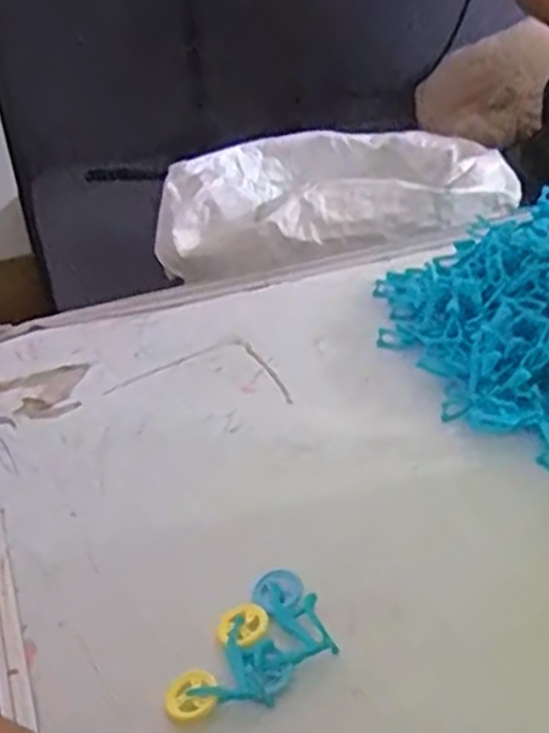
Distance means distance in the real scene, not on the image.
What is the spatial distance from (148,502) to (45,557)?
74 millimetres

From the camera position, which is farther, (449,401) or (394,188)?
(394,188)

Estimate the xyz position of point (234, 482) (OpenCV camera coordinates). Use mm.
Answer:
(-26, 76, 517)

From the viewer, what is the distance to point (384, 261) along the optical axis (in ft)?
2.32

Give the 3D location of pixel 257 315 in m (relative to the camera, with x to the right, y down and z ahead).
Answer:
(-0.014, -0.039, 0.654)

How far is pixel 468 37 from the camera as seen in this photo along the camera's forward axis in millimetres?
1283

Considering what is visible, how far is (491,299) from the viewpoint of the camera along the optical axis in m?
0.60

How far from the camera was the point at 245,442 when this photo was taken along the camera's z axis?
0.55 meters

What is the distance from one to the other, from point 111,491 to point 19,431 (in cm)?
8.9

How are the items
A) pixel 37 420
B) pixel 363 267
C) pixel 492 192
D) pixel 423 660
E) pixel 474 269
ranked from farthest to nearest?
pixel 492 192
pixel 363 267
pixel 474 269
pixel 37 420
pixel 423 660

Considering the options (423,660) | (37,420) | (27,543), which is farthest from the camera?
(37,420)

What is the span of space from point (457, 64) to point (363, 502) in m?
0.95

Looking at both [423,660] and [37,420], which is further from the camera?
[37,420]

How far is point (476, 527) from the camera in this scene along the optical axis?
0.49 metres

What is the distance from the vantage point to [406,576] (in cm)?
46.5

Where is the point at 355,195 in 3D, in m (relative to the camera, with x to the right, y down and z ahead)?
(0.073, -0.153, 0.764)

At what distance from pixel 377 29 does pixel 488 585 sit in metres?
1.42

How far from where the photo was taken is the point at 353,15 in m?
1.62

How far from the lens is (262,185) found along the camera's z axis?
1004 mm

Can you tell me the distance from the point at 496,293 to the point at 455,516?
0.612 feet

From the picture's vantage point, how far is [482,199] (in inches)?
30.58

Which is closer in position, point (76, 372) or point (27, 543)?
point (27, 543)

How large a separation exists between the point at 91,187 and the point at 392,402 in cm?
80.5
